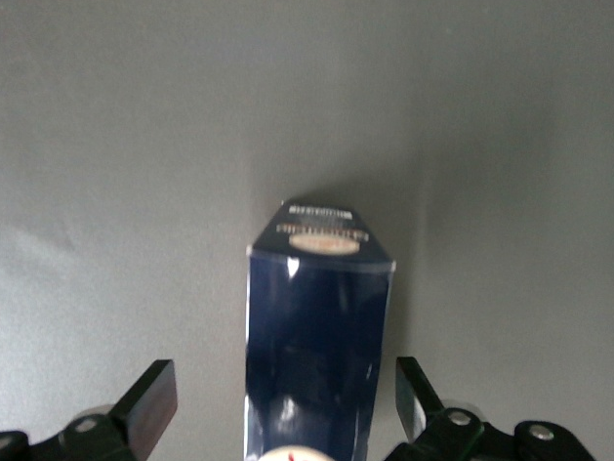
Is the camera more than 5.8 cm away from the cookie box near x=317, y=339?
Yes.

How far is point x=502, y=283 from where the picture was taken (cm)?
22.9 cm.

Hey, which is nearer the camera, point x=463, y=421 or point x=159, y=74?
Point x=463, y=421.

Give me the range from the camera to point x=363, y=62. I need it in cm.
20.9 cm.

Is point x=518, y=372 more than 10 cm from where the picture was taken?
Yes.

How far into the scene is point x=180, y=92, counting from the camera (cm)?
21.7 cm.

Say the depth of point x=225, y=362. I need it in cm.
24.6 cm.

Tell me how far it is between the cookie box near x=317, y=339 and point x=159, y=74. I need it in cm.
18.3 cm.

